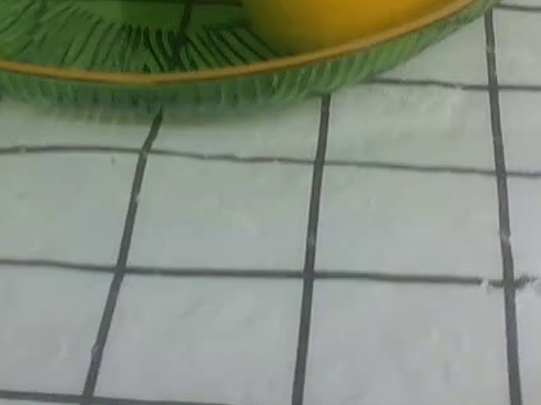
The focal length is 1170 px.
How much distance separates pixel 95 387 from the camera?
0.889ft

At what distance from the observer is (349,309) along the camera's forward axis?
28.3cm

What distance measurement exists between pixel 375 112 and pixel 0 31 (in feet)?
0.411

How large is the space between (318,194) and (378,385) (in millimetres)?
62

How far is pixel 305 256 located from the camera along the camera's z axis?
29.5 cm

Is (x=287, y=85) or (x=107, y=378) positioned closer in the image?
(x=107, y=378)

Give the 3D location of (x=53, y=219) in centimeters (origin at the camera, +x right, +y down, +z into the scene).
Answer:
(-5.8, 0.4, 31.0)

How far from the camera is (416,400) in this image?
26.4cm

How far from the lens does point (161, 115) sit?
13.18 inches

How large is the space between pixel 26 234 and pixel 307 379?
88 millimetres

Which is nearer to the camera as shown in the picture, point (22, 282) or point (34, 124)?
point (22, 282)

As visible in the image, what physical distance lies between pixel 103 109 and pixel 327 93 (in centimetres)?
6.5

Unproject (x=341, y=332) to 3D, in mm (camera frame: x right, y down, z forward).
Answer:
(17, 31, 278)

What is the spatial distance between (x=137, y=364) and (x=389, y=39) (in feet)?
0.346

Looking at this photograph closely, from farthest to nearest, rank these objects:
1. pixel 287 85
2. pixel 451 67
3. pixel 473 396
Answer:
pixel 451 67 > pixel 287 85 > pixel 473 396

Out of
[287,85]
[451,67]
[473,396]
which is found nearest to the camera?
[473,396]

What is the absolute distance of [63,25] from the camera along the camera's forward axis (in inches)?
14.64

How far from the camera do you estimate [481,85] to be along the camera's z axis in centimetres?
34.2

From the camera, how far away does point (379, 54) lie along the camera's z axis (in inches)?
12.21

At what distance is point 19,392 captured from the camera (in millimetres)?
271

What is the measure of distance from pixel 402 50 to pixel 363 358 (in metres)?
0.089

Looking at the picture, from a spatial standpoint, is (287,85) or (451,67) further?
(451,67)

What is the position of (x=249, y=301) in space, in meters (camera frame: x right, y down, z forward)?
(-0.005, 0.024, 0.286)
